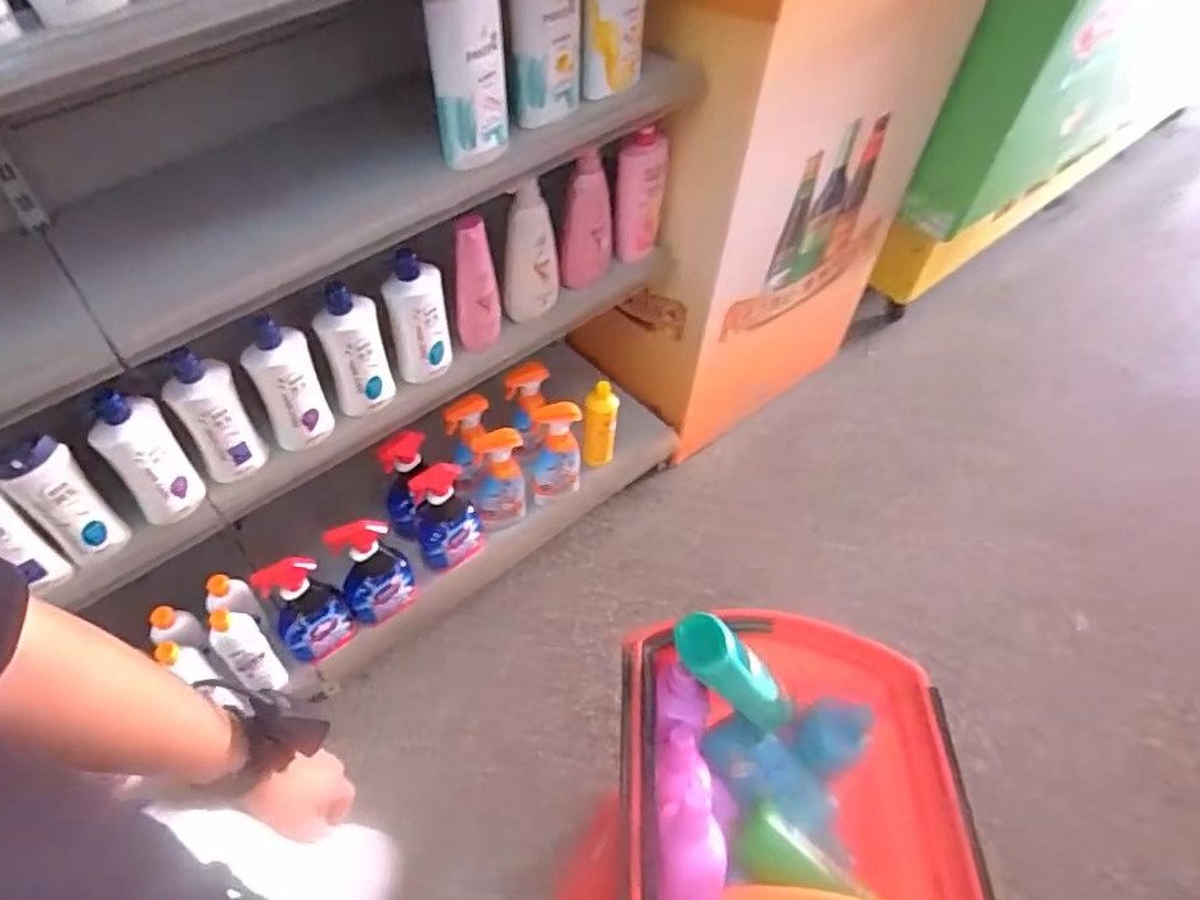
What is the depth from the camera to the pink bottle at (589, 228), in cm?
129.2
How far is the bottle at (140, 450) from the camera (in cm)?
96.5
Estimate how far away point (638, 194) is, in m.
1.296
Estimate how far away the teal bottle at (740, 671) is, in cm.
89.9
